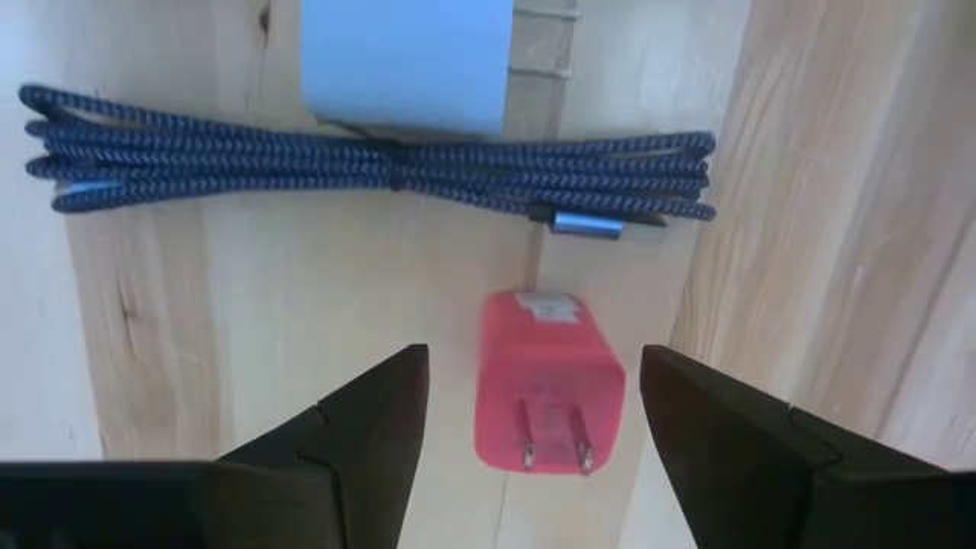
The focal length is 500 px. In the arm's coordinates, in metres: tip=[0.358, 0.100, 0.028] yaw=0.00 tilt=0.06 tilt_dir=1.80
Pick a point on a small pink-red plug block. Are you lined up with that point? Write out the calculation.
Small pink-red plug block: at (551, 380)
Where the gripper would land: (536, 358)
Offset right in the image ≈ 0.003 m
Offset up in the image ≈ -0.005 m
Image right, in the arm's axes = (cos(yaw), sin(yaw)) = (cos(0.00), sin(0.00)) = (1.000, 0.000)
Image up, in the arm's axes = (-sin(yaw), cos(yaw)) = (0.000, 1.000)
Move = offset right * image right + offset up * image up = 0.003 * (1.000, 0.000) + (-0.005) * (0.000, 1.000) = (0.003, -0.005) m
New position = tip + move = (0.358, 0.100) + (0.003, -0.005) = (0.361, 0.095) m
Length of the move = sqrt(0.003^2 + (-0.005)^2) = 0.006 m
Lined up (within 0.02 m)? 0.006 < 0.02, so yes
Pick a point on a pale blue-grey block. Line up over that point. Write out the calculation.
Pale blue-grey block: at (406, 55)
Where the gripper would land: (536, 358)
Offset right in the image ≈ -0.028 m
Offset up in the image ≈ 0.064 m
Image right, in the arm's axes = (cos(yaw), sin(yaw)) = (cos(0.00), sin(0.00)) = (1.000, 0.000)
Image up, in the arm's axes = (-sin(yaw), cos(yaw)) = (0.000, 1.000)
Move = offset right * image right + offset up * image up = -0.028 * (1.000, 0.000) + 0.064 * (0.000, 1.000) = (-0.028, 0.064) m
New position = tip + move = (0.358, 0.100) + (-0.028, 0.064) = (0.330, 0.164) m
Length of the move = sqrt((-0.028)^2 + 0.064^2) = 0.070 m
Lined up already (within 0.02 m)? 0.070 >= 0.02, so no
